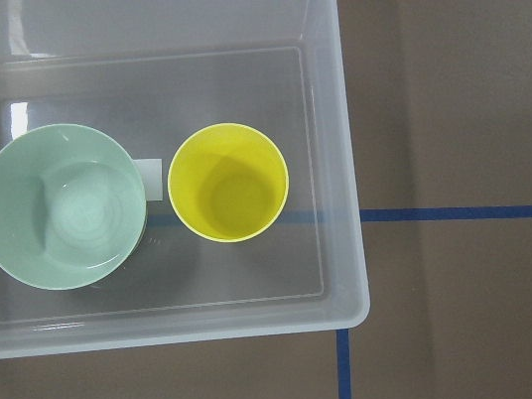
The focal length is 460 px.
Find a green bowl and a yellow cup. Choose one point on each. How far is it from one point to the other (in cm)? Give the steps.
Green bowl: pixel (62, 207), depth ~ 36.9 cm
Yellow cup: pixel (227, 181), depth ~ 37.2 cm
Difference across the image ~ 13.4 cm
Depth difference = 37.2 - 36.9 = 0.3 cm
Total distance = sqrt(difference across the image**2 + depth difference**2) = sqrt(13.4**2 + 0.3**2) = 13.4 cm
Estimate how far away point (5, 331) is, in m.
0.361
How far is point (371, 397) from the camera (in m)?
0.365
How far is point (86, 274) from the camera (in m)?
0.353
